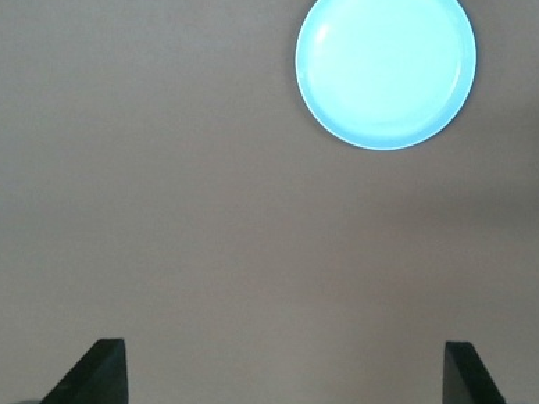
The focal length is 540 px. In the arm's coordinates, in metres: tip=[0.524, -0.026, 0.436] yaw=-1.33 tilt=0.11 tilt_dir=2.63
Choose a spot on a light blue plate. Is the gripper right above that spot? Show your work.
Light blue plate: pixel (386, 57)
Where the gripper would land: (338, 158)
Gap right in the image ≈ 0.053 m
Gap up in the image ≈ 0.108 m
Image right, in the arm's axes = (cos(yaw), sin(yaw)) = (cos(-1.33), sin(-1.33)) = (0.238, -0.971)
Image up, in the arm's axes = (-sin(yaw), cos(yaw)) = (0.971, 0.238)
Move = gap right × image right + gap up × image up = 0.053 × (0.238, -0.971) + 0.108 × (0.971, 0.238) = (0.117, -0.026) m
Target = tip + move = (0.524, -0.026) + (0.117, -0.026) = (0.641, -0.052) m
Distance to move = √(0.117² + (-0.026)²) = 0.120 m
Lined up (within 0.02 m)? 0.120 ≥ 0.02, so no
